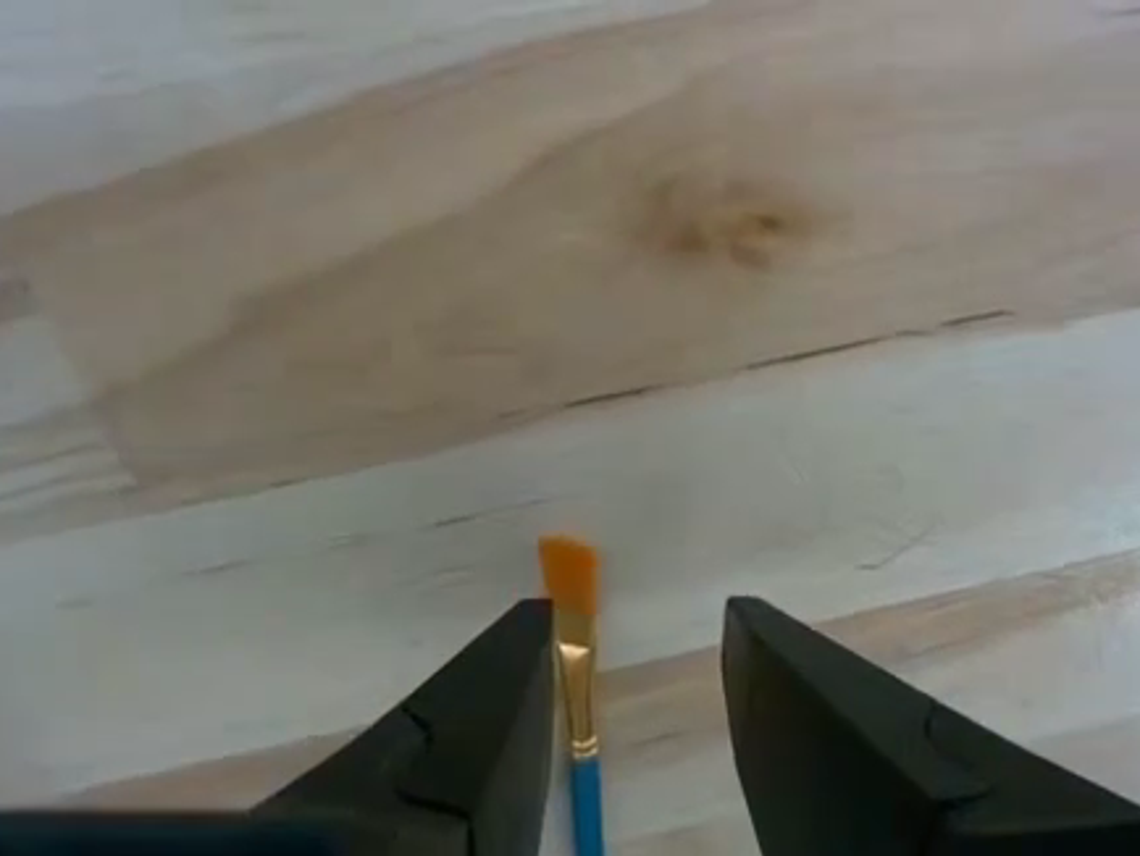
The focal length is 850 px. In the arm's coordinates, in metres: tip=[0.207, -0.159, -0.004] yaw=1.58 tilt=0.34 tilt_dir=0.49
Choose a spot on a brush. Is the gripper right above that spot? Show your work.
Brush: at (568, 555)
Where the gripper would land: (628, 575)
Error right in the picture ≈ -0.009 m
Error up in the picture ≈ 0.004 m
Picture right, in the arm's axes = (cos(yaw), sin(yaw)) = (cos(1.58), sin(1.58)) = (-0.009, 1.000)
Picture up, in the arm's axes = (-sin(yaw), cos(yaw)) = (-1.000, -0.009)
Move = error right × picture right + error up × picture up = -0.009 × (-0.009, 1.000) + 0.004 × (-1.000, -0.009) = (-0.004, -0.009) m
Target = tip + move = (0.207, -0.159) + (-0.004, -0.009) = (0.203, -0.168) m
Distance to move = √((-0.004)² + (-0.009)²) = 0.010 m
Lined up (within 0.02 m)? 0.010 < 0.02, so yes
